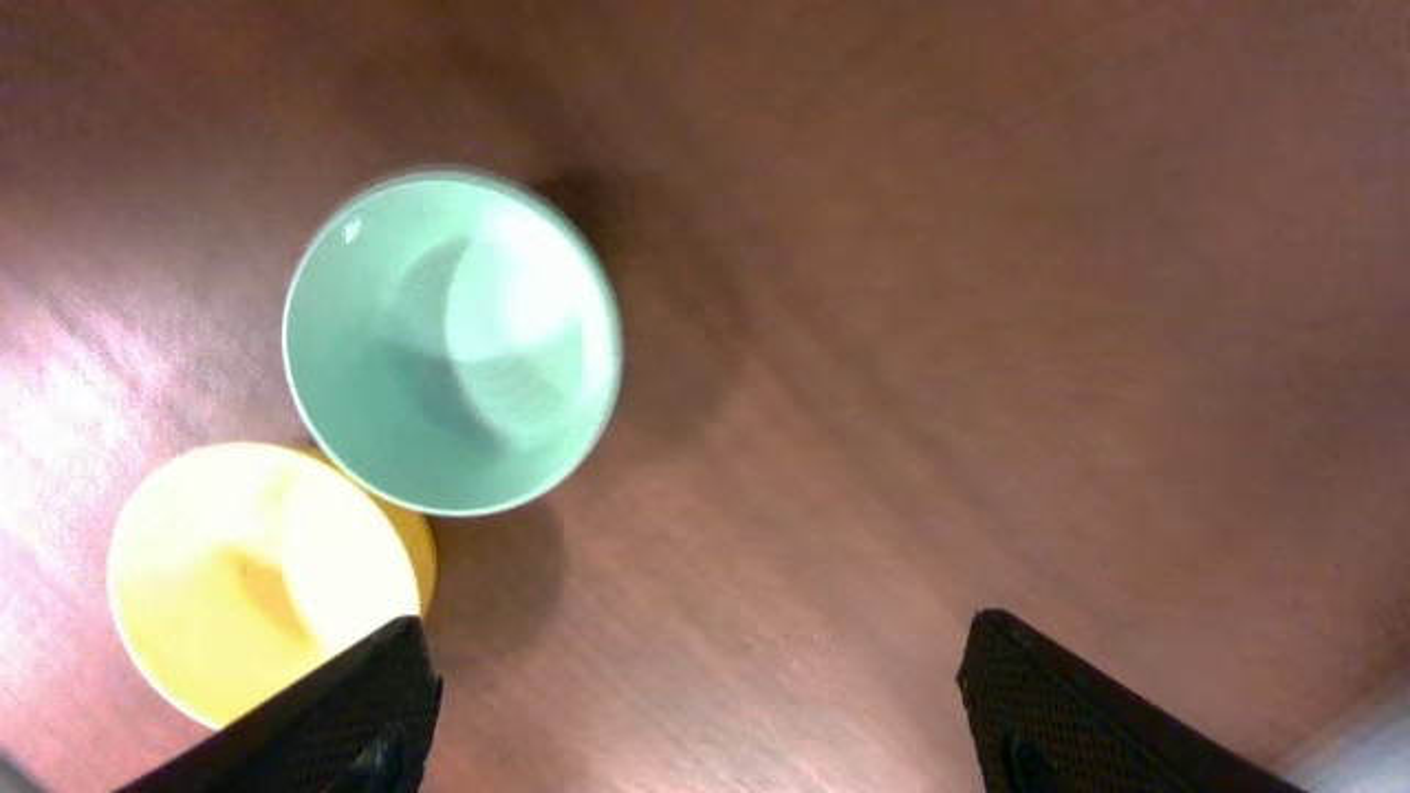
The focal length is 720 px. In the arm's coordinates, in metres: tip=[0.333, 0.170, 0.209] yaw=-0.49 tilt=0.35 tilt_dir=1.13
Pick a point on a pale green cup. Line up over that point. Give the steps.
Pale green cup: at (452, 331)
Spot straight below the gripper: (713, 424)
Error right in the image ≈ -0.111 m
Error up in the image ≈ 0.038 m
Image right, in the arm's axes = (cos(yaw), sin(yaw)) = (cos(-0.49), sin(-0.49)) = (0.882, -0.471)
Image up, in the arm's axes = (-sin(yaw), cos(yaw)) = (0.471, 0.882)
Move = error right * image right + error up * image up = -0.111 * (0.882, -0.471) + 0.038 * (0.471, 0.882) = (-0.080, 0.086) m
New position = tip + move = (0.333, 0.170) + (-0.080, 0.086) = (0.253, 0.256) m
Length of the move = sqrt((-0.080)^2 + 0.086^2) = 0.117 m
Lined up before the move (within 0.02 m)? 0.117 >= 0.02, so no
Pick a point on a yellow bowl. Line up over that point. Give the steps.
Yellow bowl: at (267, 562)
Spot straight below the gripper: (713, 424)
Error right in the image ≈ -0.201 m
Error up in the image ≈ -0.067 m
Image right, in the arm's axes = (cos(yaw), sin(yaw)) = (cos(-0.49), sin(-0.49)) = (0.882, -0.471)
Image up, in the arm's axes = (-sin(yaw), cos(yaw)) = (0.471, 0.882)
Move = error right * image right + error up * image up = -0.201 * (0.882, -0.471) + (-0.067) * (0.471, 0.882) = (-0.209, 0.036) m
New position = tip + move = (0.333, 0.170) + (-0.209, 0.036) = (0.124, 0.206) m
Length of the move = sqrt((-0.209)^2 + 0.036^2) = 0.212 m
Lined up before the move (within 0.02 m)? 0.212 >= 0.02, so no
